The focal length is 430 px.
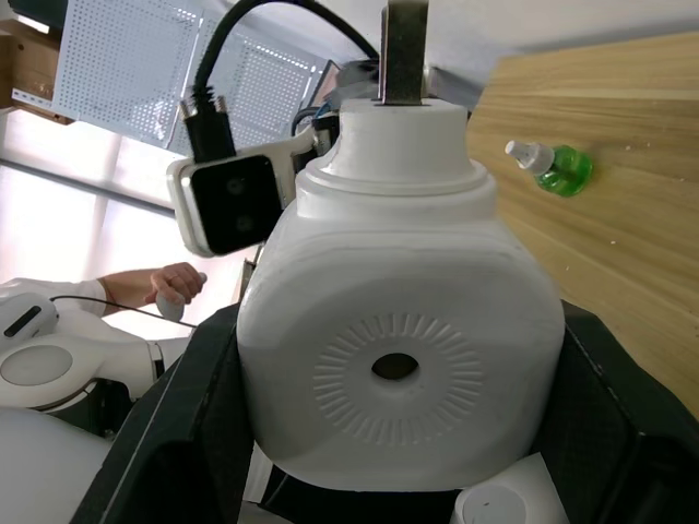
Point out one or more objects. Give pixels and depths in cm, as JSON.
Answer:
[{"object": "heater", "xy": [400, 360], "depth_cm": 7.8}]

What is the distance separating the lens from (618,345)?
0.071 metres

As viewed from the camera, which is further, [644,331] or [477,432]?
[644,331]

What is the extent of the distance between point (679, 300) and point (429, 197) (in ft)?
1.069

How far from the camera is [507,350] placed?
7.1 centimetres

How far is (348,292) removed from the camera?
2.64 inches

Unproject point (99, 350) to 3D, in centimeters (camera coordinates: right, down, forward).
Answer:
(-20.0, 7.2, 33.5)

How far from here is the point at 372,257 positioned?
0.066 meters

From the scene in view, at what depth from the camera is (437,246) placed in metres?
0.066

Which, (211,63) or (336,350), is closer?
(336,350)

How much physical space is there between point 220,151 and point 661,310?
327 mm

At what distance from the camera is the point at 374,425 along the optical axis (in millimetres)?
80

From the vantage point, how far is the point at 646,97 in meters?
0.378

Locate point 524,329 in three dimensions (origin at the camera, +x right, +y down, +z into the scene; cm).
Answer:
(2.9, 1.1, 7.0)

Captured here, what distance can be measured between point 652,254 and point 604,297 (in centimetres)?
5.2

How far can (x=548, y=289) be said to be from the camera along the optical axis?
0.231ft

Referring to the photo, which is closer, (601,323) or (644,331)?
(601,323)

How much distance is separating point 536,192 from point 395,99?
0.453m
